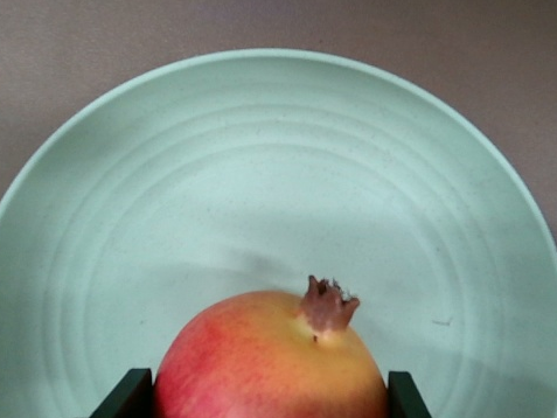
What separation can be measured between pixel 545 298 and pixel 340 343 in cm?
9.1

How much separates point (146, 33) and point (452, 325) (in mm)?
177

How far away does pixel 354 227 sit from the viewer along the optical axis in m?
0.188

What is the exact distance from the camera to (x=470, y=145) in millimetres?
163

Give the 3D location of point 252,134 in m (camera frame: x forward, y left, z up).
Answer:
(0.183, 0.010, 0.030)

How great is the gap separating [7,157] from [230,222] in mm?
98

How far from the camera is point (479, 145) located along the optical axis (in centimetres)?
16.0

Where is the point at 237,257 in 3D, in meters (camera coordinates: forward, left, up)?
(0.190, 0.017, -0.020)

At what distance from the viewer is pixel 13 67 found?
0.192 m

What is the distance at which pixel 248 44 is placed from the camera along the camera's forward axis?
0.616 ft

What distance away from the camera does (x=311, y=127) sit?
0.597 feet

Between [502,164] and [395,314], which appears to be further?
[395,314]

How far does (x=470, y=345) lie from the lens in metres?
0.187

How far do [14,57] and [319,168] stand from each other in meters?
0.133

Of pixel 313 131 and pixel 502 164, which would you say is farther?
pixel 313 131

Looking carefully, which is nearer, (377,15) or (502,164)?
(502,164)

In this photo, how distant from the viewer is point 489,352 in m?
0.184

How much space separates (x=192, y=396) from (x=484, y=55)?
0.559 feet

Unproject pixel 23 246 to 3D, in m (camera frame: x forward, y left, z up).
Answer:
(0.178, 0.098, -0.015)

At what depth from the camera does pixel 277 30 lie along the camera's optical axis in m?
0.187

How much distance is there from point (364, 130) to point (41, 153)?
118 millimetres
